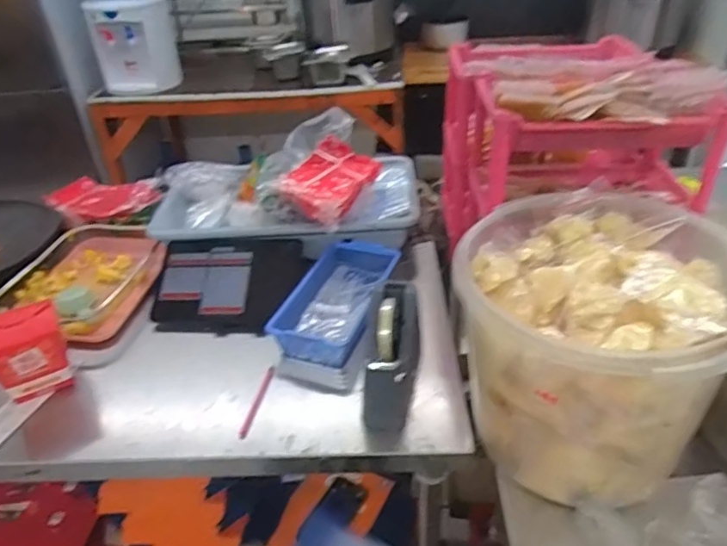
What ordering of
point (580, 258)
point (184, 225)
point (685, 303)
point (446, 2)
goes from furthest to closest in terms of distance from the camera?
1. point (446, 2)
2. point (184, 225)
3. point (580, 258)
4. point (685, 303)

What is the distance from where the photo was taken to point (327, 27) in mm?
2014

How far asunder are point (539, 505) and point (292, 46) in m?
1.845

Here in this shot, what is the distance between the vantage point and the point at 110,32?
1795mm

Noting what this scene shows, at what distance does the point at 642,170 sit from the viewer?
2.896ft

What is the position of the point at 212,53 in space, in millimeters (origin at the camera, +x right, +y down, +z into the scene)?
(-583, -846, 2202)

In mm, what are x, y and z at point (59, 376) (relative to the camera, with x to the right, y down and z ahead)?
(-445, 152, 826)

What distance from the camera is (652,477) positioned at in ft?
2.017

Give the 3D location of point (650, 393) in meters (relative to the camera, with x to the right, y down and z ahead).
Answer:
(0.264, 0.111, 0.541)

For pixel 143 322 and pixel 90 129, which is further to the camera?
pixel 90 129

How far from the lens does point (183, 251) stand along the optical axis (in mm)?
993

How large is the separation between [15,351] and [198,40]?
182.2cm

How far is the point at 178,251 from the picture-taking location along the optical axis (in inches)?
39.05

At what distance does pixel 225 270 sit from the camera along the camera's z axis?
975 millimetres

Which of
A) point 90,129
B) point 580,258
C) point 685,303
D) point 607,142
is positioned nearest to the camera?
point 685,303

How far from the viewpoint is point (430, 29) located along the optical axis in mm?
2242

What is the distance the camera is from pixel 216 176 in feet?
3.806

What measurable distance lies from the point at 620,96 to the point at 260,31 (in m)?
1.737

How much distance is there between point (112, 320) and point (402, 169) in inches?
23.41

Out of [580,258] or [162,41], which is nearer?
[580,258]

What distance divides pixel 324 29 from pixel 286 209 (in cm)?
126.2

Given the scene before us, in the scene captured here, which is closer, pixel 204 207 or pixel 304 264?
pixel 304 264

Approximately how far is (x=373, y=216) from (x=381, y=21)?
1.362 m
